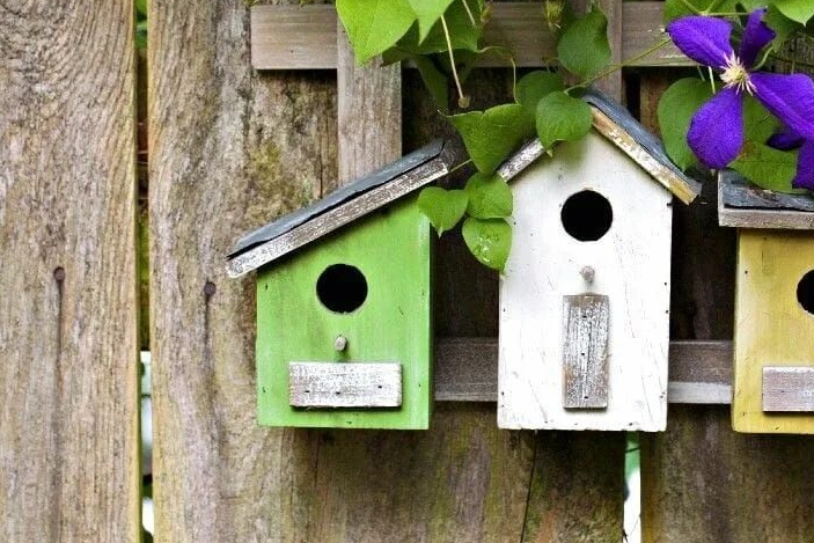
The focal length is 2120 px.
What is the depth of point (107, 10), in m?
0.943
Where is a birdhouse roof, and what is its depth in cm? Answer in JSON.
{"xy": [339, 208], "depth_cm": 87.3}
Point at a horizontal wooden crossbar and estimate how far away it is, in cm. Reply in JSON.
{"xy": [500, 30], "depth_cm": 91.6}
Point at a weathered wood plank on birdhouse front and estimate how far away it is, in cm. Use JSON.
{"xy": [586, 350], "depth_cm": 87.7}
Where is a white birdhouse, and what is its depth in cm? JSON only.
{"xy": [588, 280], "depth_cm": 87.7}
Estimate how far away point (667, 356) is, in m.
0.883
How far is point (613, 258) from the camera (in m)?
0.877
